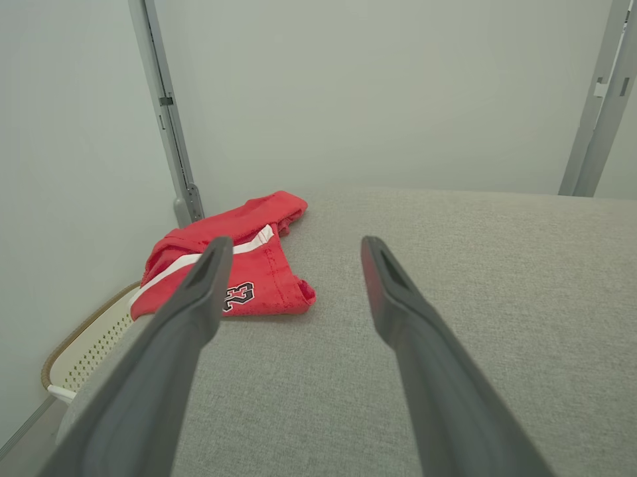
> 53 inches: is the point at <470, 130> farther than that from the camera?
Nope
> What's the depth to the crumpled garment at <255, 269>?
13.4 inches
> Between the point at <555, 267> and the point at <351, 375>, which is nearer the lens?
The point at <351, 375>
> What distance is the point at <494, 343> from the camera at?
10.4 inches
> Estimate the camera's range to the point at <351, 202>.
19.6 inches
> The point at <259, 301> is how far from the camera?
11.4 inches
> Give me the direct distance from the point at <351, 375> to the crumpled garment at <255, 269>.
5.8 inches
> Find the depth of the point at <70, 283>.
21.5 inches
